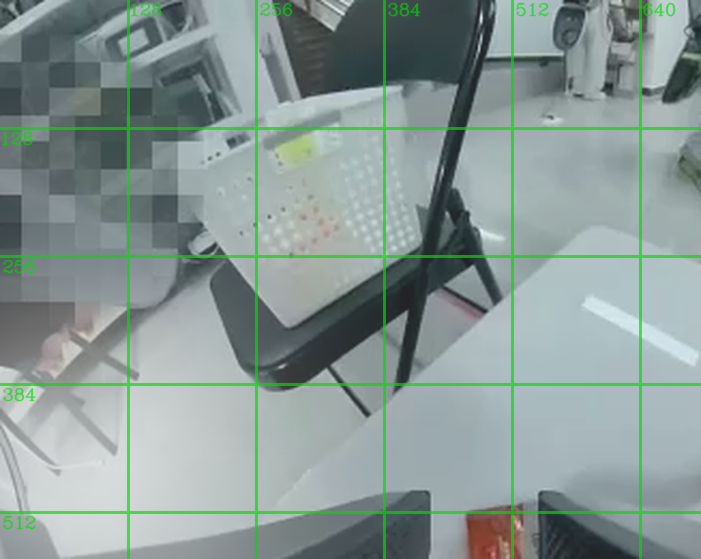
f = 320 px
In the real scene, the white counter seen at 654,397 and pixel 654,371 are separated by 2.5 centimeters, point to point.
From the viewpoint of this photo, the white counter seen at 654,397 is 15.6 centimeters away.
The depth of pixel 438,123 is 263.4 centimeters.
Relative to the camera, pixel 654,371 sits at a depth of 17.0 centimeters.
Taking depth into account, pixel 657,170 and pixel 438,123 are 183.1 centimeters apart.
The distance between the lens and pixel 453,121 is 34.6 centimeters.
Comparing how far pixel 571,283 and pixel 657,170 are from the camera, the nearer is pixel 571,283.
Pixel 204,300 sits 159.4 centimeters from the camera.
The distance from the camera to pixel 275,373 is 39.9 centimeters.
